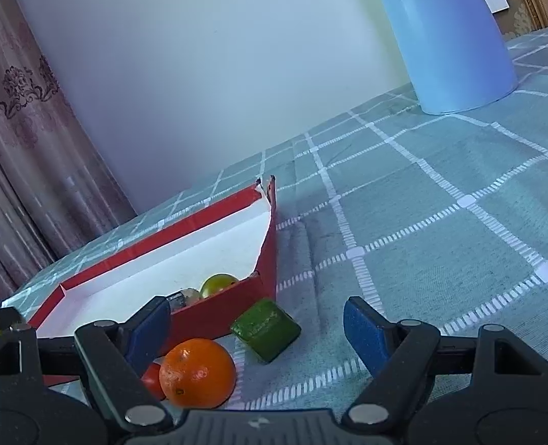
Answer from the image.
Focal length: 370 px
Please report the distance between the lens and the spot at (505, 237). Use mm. Along the camera's viewing axis, the spot at (505, 237) is 196 millimeters out.
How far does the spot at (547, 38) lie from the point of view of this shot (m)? In camera coordinates, the spot at (547, 38) has a depth of 0.515 meters.
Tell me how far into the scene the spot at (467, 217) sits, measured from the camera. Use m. The distance from the camera to the spot at (467, 217) is 0.234 meters.
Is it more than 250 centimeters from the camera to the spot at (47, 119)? no
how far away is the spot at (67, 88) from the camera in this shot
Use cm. The spot at (67, 88) lies at roughly 130.0 centimeters from the camera.
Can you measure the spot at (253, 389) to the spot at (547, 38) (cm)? The 3D distance between the spot at (253, 389) and the spot at (547, 38) comes to 75.6 centimeters.
